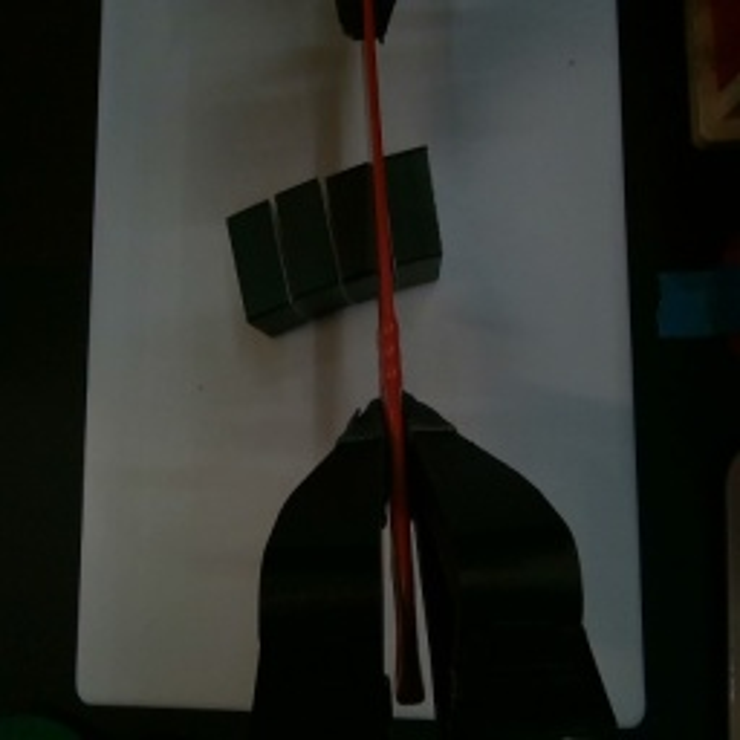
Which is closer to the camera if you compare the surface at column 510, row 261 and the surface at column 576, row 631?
the surface at column 576, row 631
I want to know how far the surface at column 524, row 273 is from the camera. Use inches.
approx. 8.5 inches
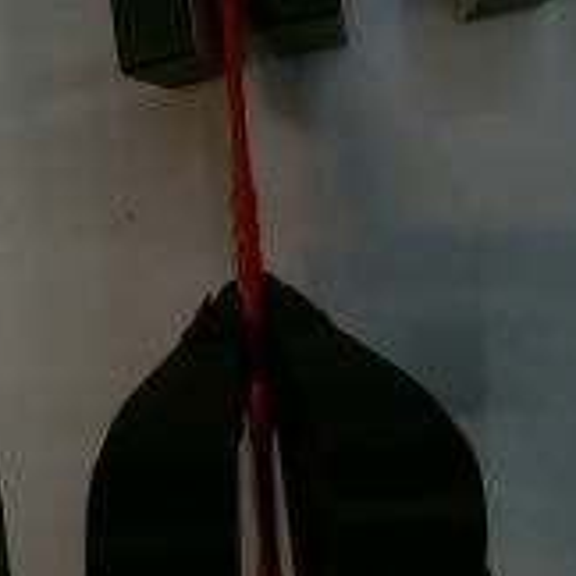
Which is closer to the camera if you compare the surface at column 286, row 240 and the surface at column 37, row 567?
the surface at column 286, row 240
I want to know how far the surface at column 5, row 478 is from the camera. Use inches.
approx. 7.4 inches
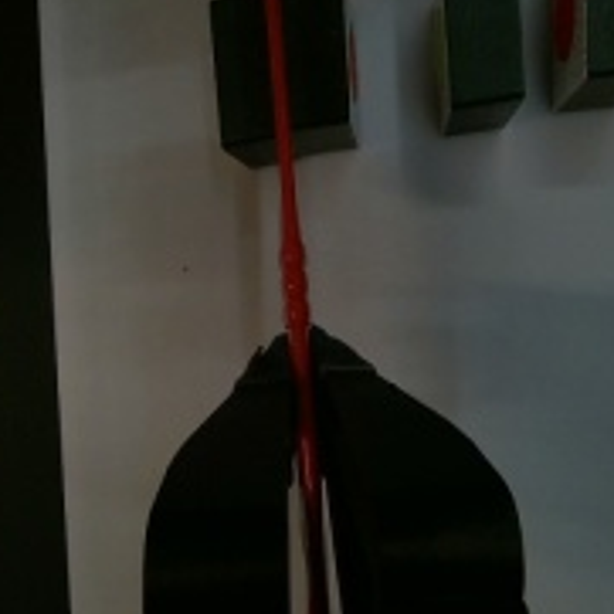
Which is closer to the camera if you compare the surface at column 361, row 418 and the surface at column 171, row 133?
the surface at column 361, row 418
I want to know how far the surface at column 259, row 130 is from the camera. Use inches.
approx. 6.3 inches
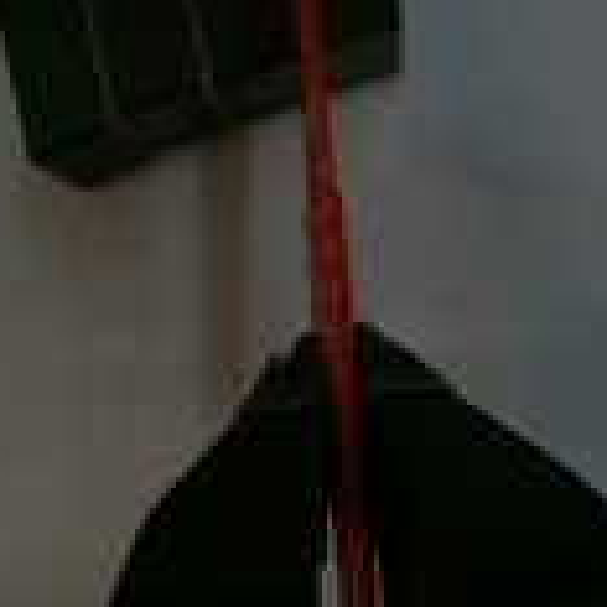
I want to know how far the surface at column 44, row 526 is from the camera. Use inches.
approx. 8.3 inches
